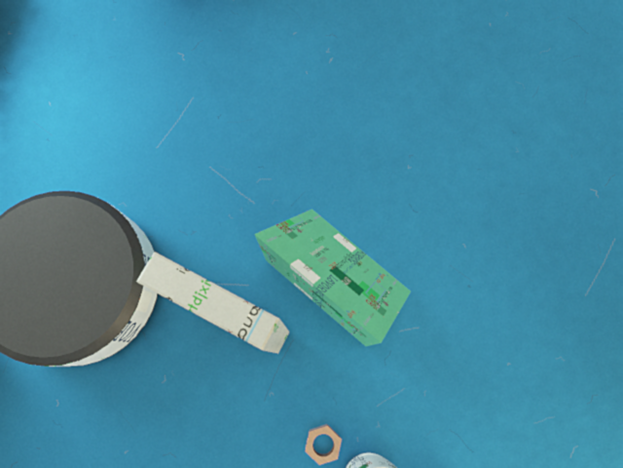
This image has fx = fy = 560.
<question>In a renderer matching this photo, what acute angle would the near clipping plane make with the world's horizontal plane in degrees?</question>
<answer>13</answer>
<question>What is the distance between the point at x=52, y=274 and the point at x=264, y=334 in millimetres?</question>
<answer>128</answer>
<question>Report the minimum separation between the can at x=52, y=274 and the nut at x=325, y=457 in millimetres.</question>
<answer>100</answer>
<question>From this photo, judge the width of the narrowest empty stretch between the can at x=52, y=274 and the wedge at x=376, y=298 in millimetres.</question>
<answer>57</answer>
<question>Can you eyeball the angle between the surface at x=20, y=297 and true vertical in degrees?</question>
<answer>90</answer>
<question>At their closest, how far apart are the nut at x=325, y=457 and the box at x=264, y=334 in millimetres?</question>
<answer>41</answer>
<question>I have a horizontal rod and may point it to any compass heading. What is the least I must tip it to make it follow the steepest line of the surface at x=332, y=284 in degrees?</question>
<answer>60</answer>
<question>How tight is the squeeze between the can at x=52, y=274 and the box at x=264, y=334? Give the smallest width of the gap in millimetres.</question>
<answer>19</answer>
